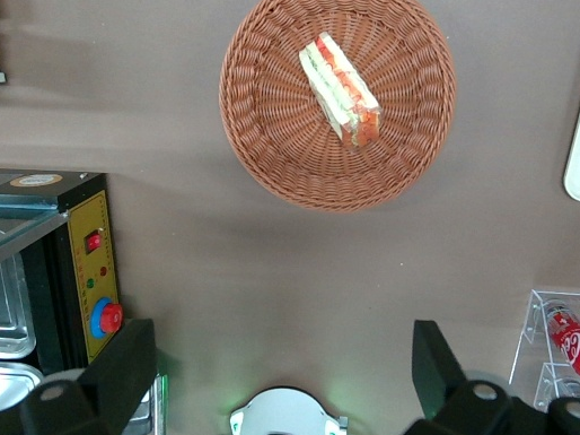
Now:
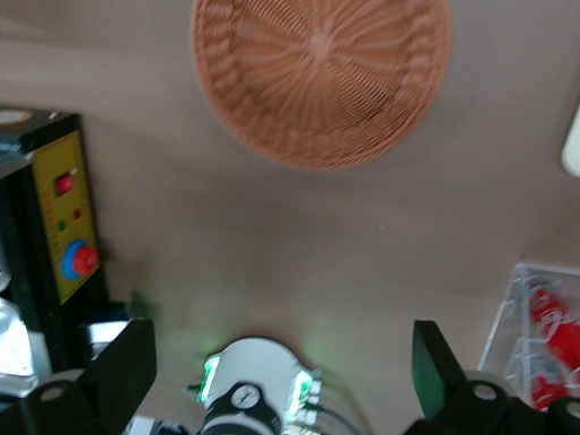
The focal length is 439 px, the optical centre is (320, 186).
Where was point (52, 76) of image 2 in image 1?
[80, 139]
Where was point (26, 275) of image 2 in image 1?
[56, 336]
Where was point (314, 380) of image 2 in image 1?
[340, 428]
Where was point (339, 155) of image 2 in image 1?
[360, 196]
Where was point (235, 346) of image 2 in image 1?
[260, 398]
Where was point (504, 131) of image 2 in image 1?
[509, 165]
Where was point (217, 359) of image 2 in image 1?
[241, 414]
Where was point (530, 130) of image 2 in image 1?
[533, 163]
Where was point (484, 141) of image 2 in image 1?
[491, 176]
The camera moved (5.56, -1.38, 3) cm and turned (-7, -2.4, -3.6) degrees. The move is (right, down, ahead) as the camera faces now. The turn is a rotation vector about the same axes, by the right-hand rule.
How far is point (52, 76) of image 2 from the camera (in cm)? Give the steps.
In image 1: (80, 139)
Lens distortion: small
Corrected for the turn = (80, 139) rotated by (7, 2.4, 3.6) degrees = (103, 71)
Parallax in x = 103 - 52 = 51 px
Pixels from centre = 103 - 320 = -217 px
Depth = (focal length * move right - pixels from centre * move ahead) / parallax = (439 * 5.56 - (-217) * 3) / 51 = (2440.84 - (-651)) / 51 = 3091.84 / 51 = 60.6 cm
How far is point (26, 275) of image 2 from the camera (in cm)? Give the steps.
In image 1: (56, 336)
Lens distortion: small
Corrected for the turn = (56, 336) rotated by (7, 2.4, 3.6) degrees = (81, 260)
Parallax in x = 81 - 26 = 55 px
Pixels from centre = 81 - 320 = -239 px
Depth = (focal length * move right - pixels from centre * move ahead) / parallax = (439 * 5.56 - (-239) * 3) / 55 = (2440.84 - (-717)) / 55 = 3157.84 / 55 = 57.4 cm
